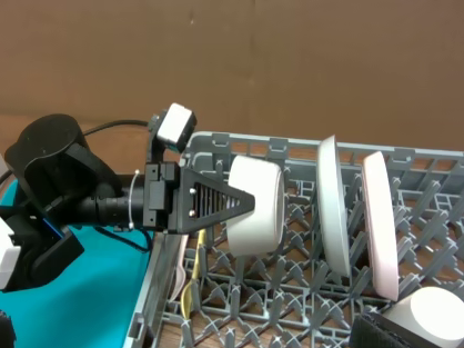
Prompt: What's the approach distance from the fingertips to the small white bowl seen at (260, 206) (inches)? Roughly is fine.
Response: The small white bowl seen at (260, 206): 10 inches.

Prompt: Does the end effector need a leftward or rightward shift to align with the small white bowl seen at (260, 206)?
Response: Right, no doubt.

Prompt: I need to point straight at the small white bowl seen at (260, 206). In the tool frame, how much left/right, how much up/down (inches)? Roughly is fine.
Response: Go 3 inches right and 3 inches down.

